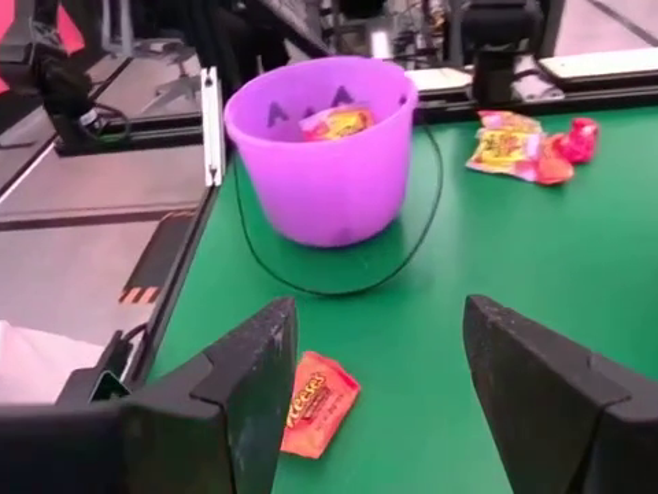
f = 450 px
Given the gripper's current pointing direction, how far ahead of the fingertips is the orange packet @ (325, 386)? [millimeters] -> Close to 171mm.
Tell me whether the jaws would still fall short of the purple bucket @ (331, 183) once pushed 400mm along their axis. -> No
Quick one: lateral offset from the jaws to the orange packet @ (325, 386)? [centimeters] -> About 1.9cm to the left, I think.
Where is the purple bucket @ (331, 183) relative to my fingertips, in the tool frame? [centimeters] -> The gripper should go 1.6cm to the left, 2.6cm down and 26.5cm forward.
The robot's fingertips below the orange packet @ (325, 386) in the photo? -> No.
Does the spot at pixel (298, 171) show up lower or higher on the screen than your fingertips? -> The spot at pixel (298, 171) is higher in the picture.
